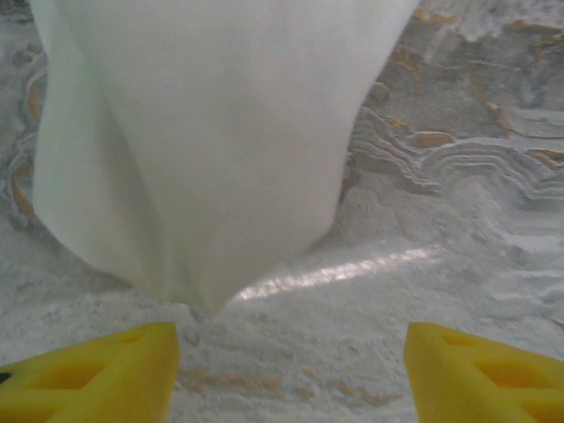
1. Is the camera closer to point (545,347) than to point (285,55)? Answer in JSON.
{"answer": false}
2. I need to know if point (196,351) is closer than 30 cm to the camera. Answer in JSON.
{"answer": true}
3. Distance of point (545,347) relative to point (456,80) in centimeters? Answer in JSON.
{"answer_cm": 12.7}
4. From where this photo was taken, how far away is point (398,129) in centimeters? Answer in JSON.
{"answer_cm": 11.0}
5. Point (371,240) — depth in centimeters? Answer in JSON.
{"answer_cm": 12.1}
